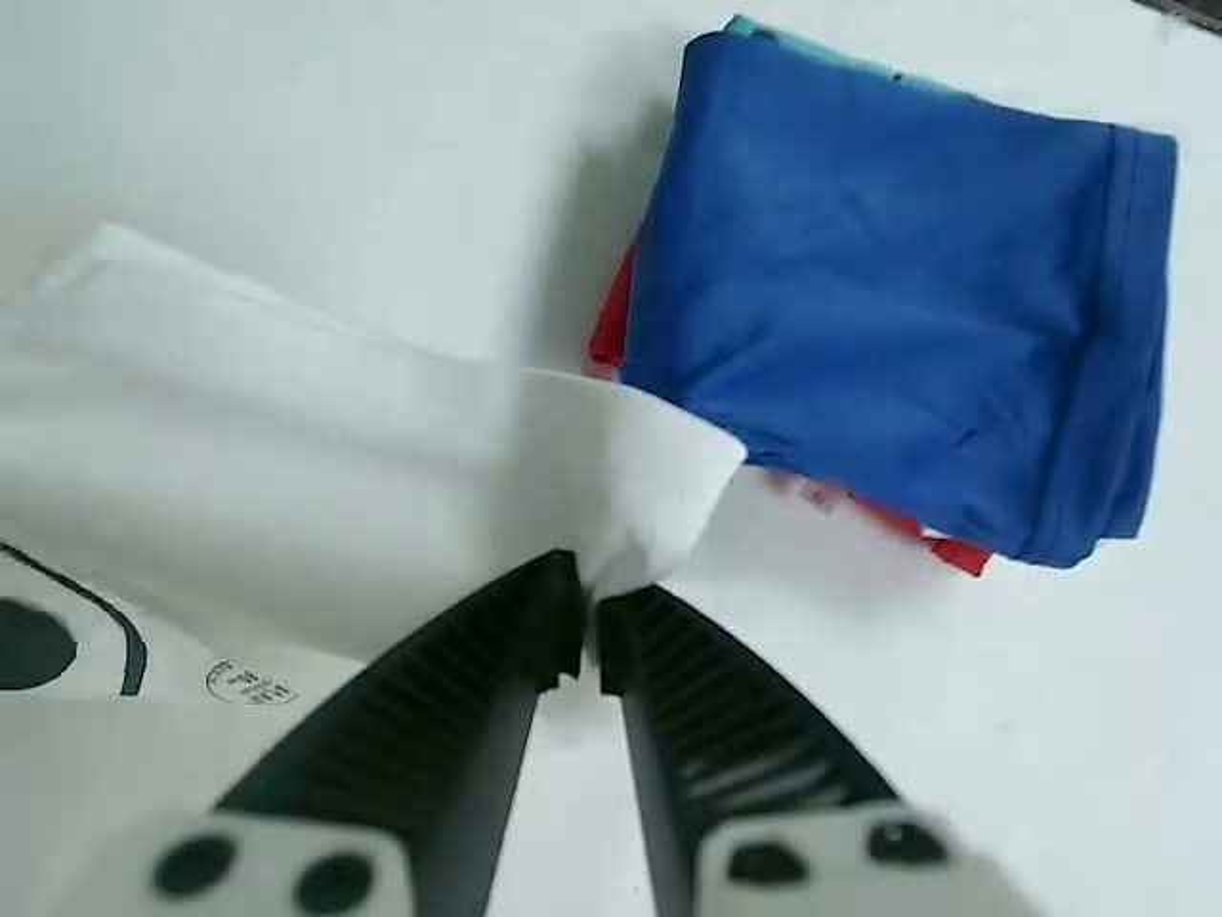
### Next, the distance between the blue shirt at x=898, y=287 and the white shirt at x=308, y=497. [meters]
approx. 0.185 m

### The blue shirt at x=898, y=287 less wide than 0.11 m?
nope

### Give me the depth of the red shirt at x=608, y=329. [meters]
approx. 0.288 m

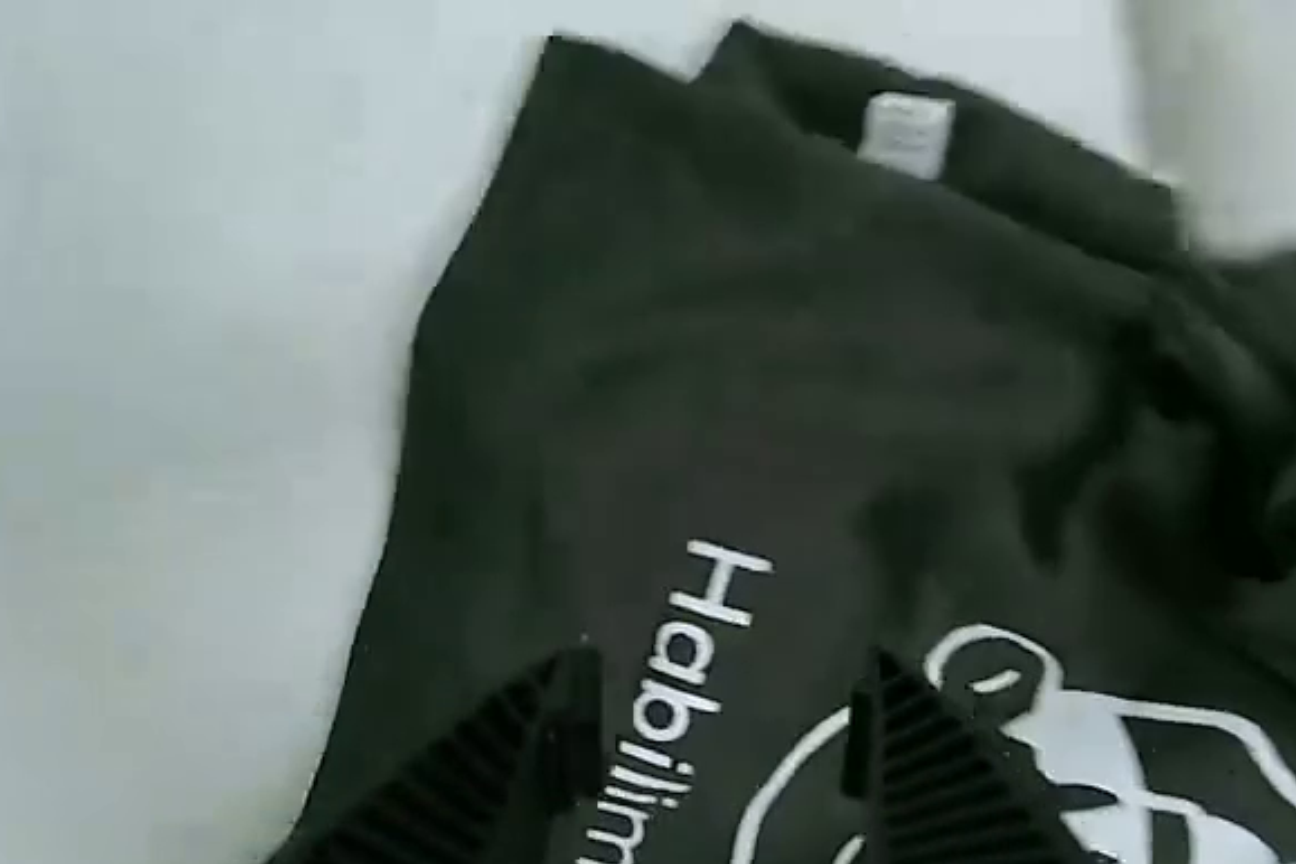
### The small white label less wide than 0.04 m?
yep

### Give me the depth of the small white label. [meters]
approx. 0.220 m

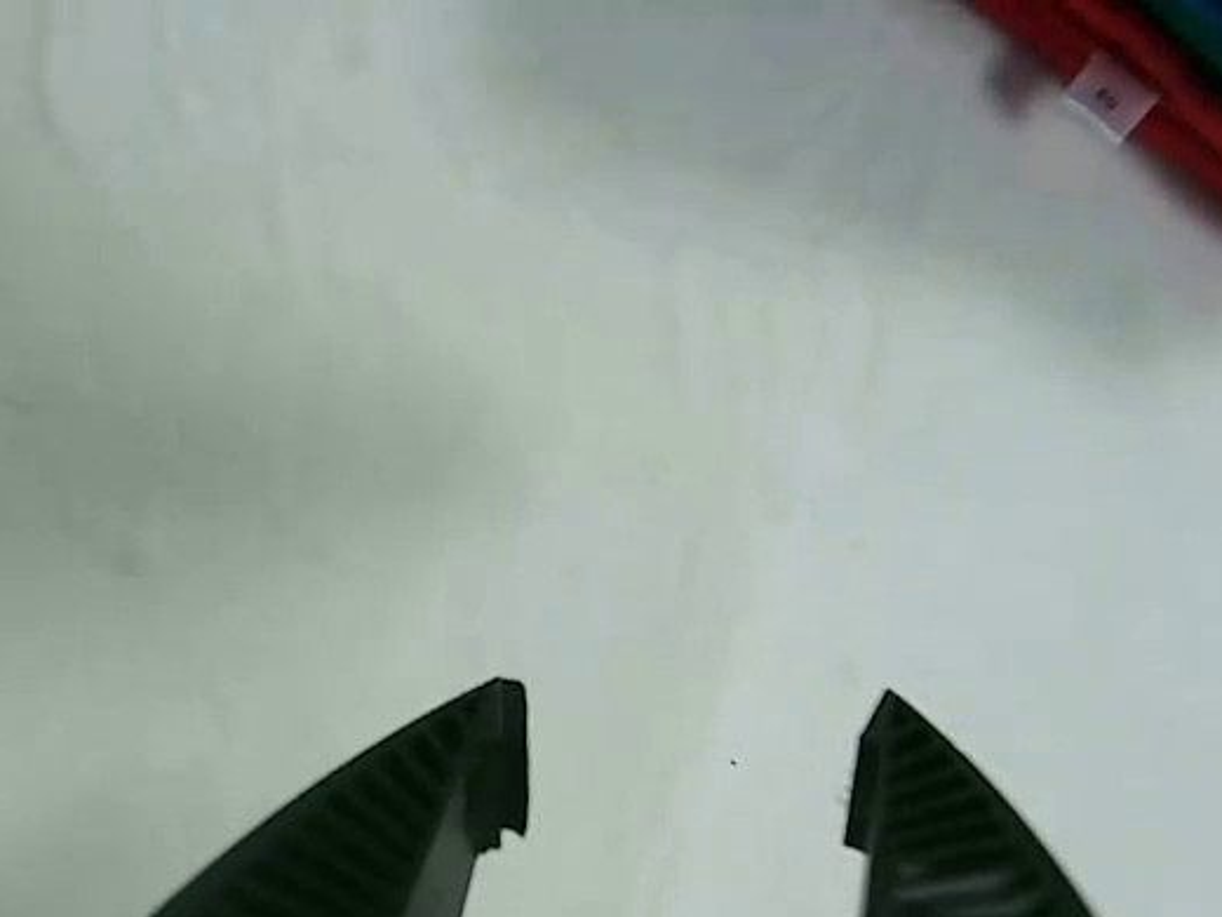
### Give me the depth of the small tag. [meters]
approx. 0.194 m

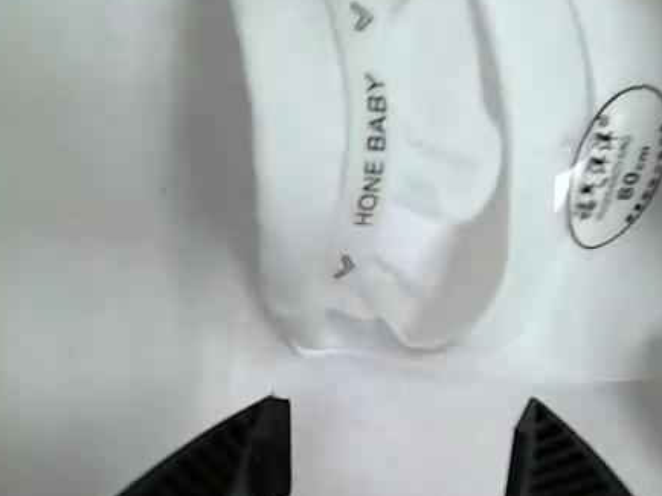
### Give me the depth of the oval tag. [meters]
approx. 0.153 m

